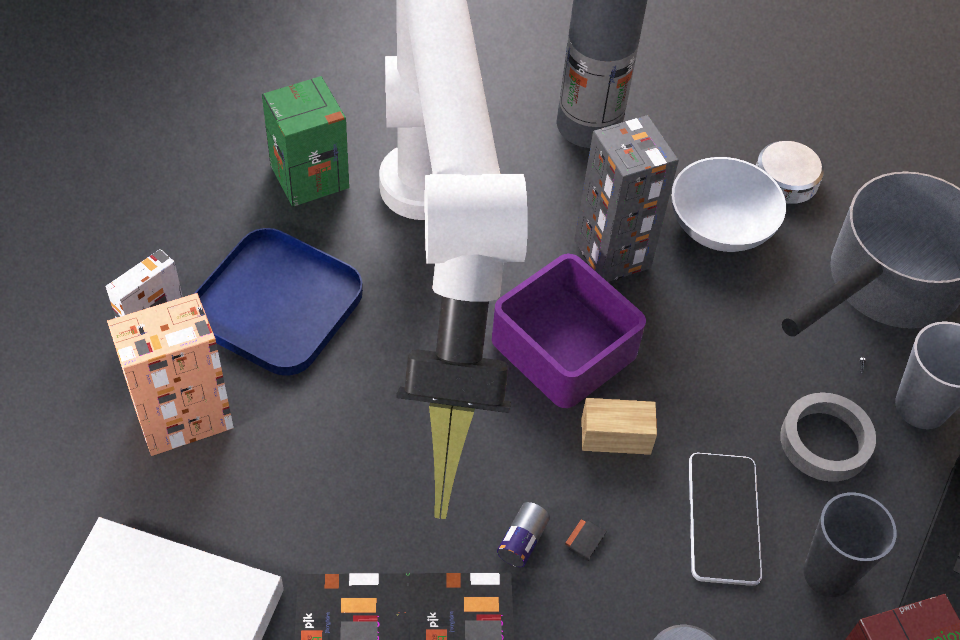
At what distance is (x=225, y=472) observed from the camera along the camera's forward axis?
142.2cm

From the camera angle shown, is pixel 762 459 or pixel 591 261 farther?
pixel 591 261

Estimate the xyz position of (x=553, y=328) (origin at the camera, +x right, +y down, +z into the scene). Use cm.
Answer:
(8.7, 1.0, 155.0)

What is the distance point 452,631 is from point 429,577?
0.062 meters

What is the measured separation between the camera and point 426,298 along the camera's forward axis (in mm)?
1570

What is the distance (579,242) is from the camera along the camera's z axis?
5.305 ft

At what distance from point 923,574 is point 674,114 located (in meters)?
0.700

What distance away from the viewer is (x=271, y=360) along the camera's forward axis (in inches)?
59.22

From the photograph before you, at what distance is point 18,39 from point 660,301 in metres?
0.945

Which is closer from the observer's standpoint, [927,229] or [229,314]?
[229,314]

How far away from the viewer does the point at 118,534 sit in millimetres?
1337

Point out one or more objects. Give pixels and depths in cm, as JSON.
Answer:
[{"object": "cup", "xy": [922, 388], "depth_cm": 143.5}, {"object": "box", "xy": [306, 140], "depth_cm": 155.8}]

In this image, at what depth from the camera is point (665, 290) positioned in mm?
1594

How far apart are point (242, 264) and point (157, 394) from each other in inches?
11.11

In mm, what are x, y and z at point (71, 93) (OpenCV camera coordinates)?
(-541, -300, 1734)

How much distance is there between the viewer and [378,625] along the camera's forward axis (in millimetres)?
1302

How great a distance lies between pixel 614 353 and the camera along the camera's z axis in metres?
1.470

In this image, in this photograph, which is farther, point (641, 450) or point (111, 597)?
point (641, 450)
